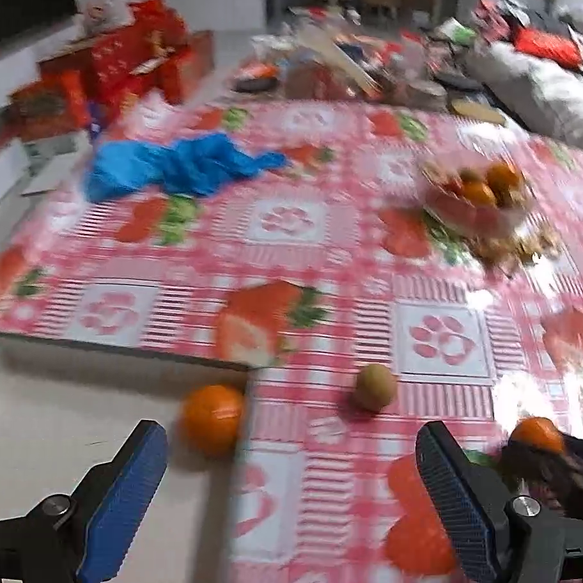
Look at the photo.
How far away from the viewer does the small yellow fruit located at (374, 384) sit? The small yellow fruit located at (374, 384) has a depth from the camera of 0.227m.
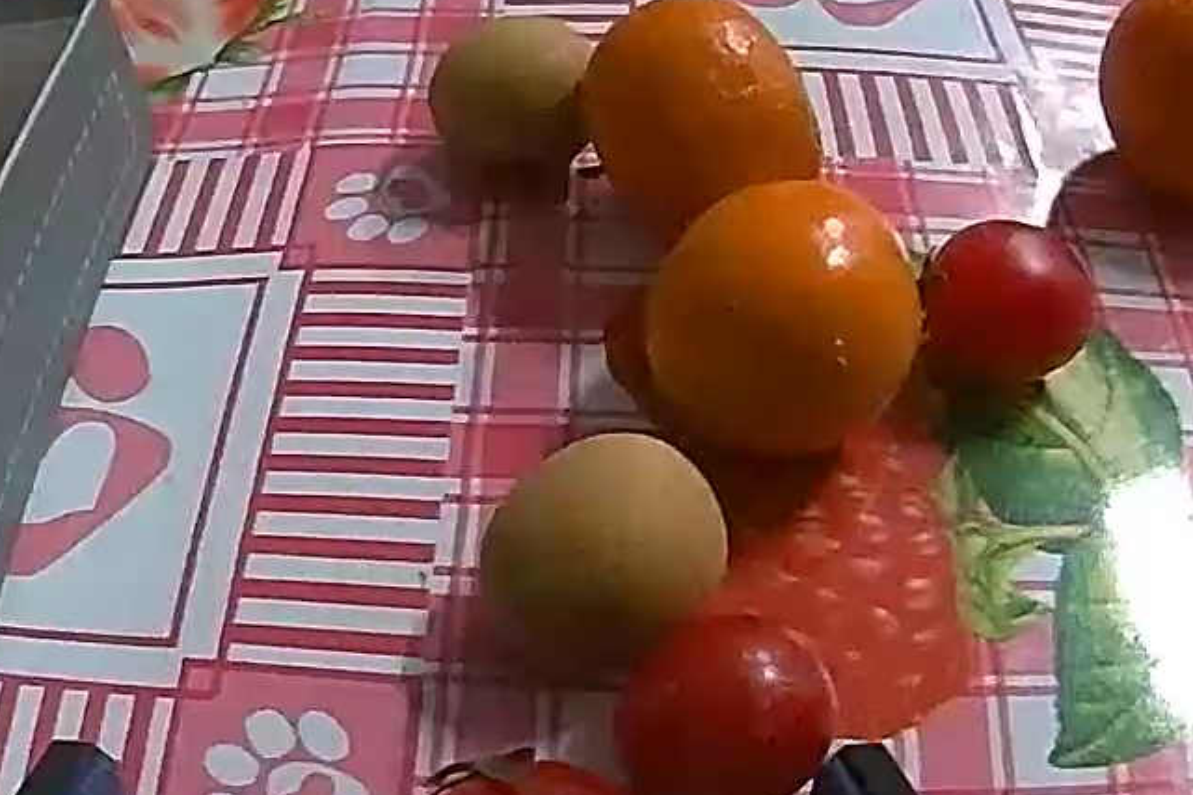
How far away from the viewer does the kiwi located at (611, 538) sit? The kiwi located at (611, 538) has a depth from the camera of 0.120m.
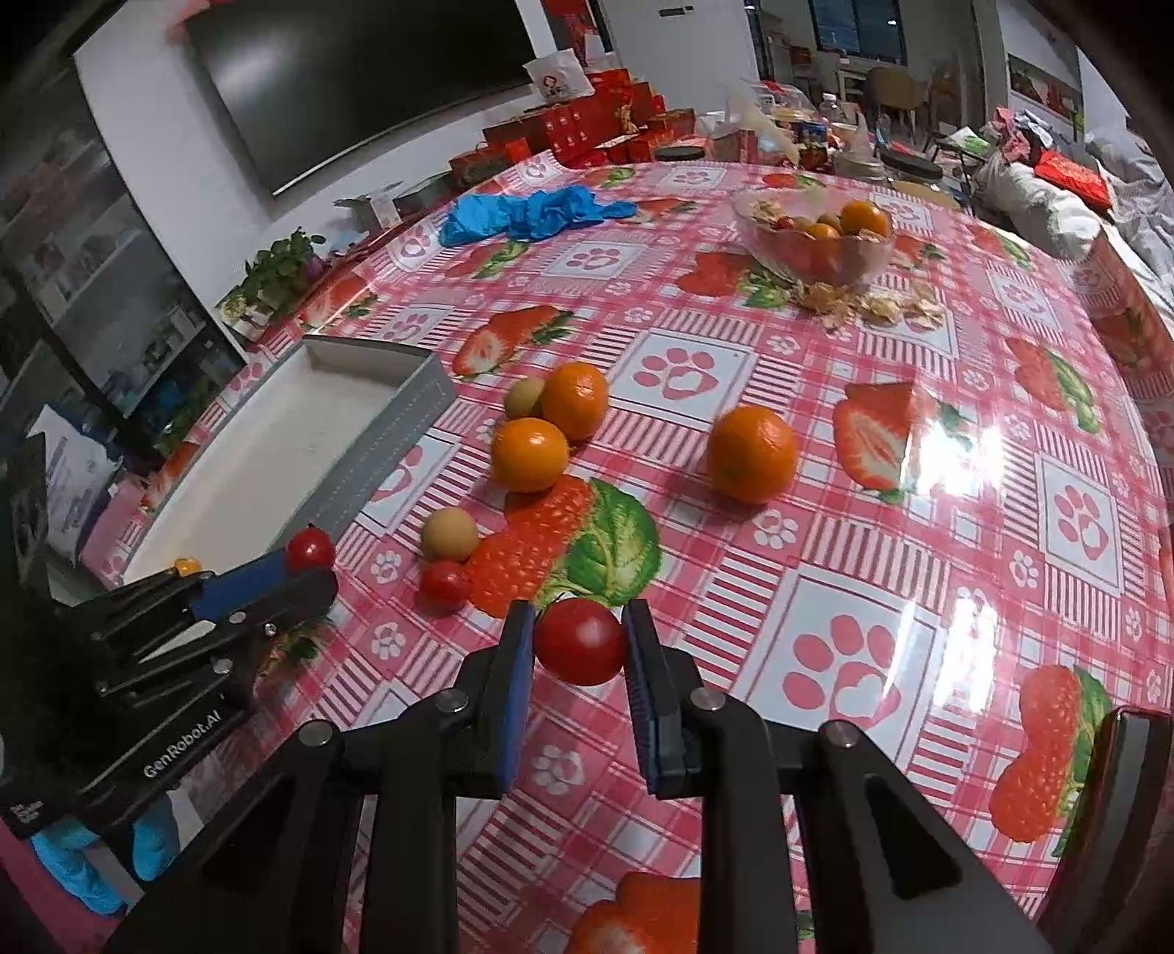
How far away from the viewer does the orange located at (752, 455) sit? The orange located at (752, 455) has a depth from the camera of 0.159m.
